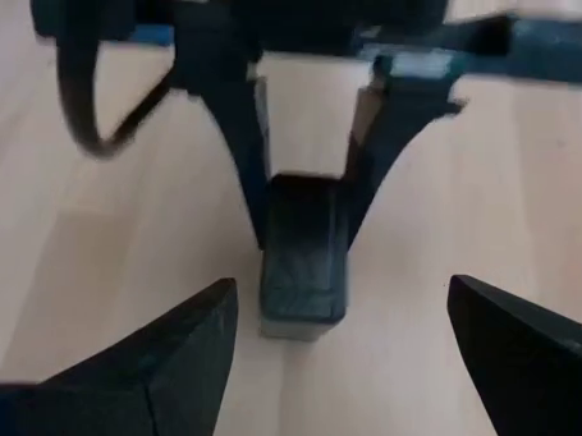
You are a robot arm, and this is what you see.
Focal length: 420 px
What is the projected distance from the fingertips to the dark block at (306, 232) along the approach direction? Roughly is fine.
2 inches in the pointing direction.
